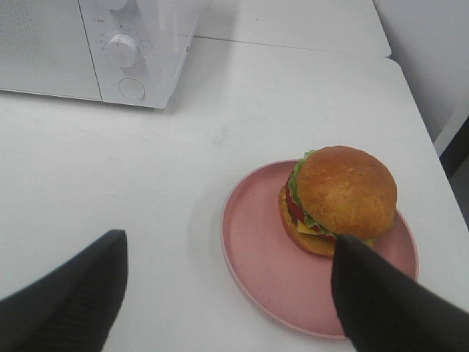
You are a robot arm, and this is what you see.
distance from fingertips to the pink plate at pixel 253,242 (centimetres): 28
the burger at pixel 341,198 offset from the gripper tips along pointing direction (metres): 0.20
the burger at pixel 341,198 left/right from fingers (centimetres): right by 10
